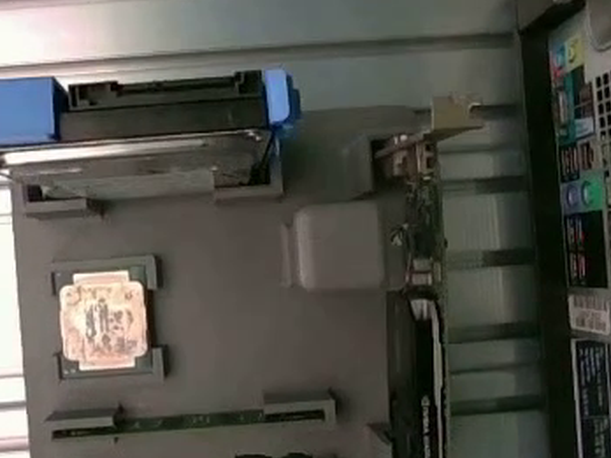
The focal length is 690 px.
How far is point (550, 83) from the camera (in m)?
0.355
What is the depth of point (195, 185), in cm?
32.2
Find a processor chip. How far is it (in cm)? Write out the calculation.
Pixel: (102, 302)
Edges: (101, 273), (106, 369)
Apparent size = √((106 − 101)² + (369 − 273)²) = 96 px
Real size ≈ 4.9 cm
Distance = focal length × real size ÷ apparent size = 690 × 4.9 ÷ 96 = 35.2 cm
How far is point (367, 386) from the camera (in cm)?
36.2
